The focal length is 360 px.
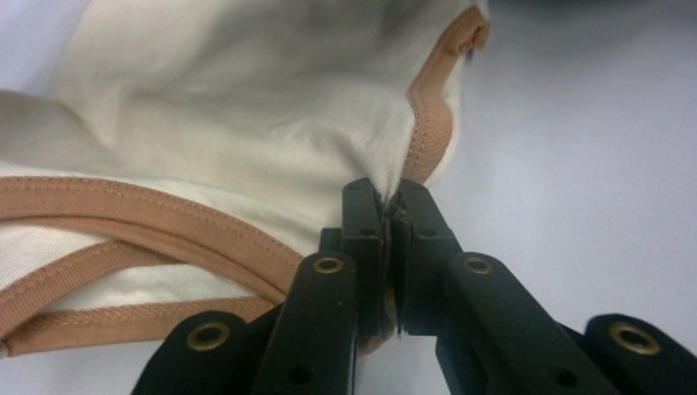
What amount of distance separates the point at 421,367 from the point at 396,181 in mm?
65

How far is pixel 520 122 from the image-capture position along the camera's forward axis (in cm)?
15.4

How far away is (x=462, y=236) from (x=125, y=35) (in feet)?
0.67

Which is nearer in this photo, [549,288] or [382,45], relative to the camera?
[549,288]

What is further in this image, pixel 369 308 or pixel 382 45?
pixel 382 45

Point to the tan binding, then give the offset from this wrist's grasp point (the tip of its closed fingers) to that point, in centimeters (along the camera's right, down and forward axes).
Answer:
[431,124], offset (2.0, -3.3, 1.3)

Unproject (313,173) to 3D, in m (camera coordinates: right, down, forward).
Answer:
(-0.013, -0.009, 0.129)

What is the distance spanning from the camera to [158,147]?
164mm

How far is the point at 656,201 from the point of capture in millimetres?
133

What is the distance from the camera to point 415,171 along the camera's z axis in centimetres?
12.6

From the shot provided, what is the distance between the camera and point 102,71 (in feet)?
0.62

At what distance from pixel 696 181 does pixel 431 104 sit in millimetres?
103

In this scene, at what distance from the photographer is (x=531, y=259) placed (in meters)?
0.13

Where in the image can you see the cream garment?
(247,124)

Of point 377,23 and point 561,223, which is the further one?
point 377,23

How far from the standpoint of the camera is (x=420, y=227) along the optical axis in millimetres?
82

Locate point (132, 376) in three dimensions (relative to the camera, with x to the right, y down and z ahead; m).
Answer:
(-0.076, 0.063, 0.125)

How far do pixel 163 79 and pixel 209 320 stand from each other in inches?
6.49

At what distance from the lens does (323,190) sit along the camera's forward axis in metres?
0.13
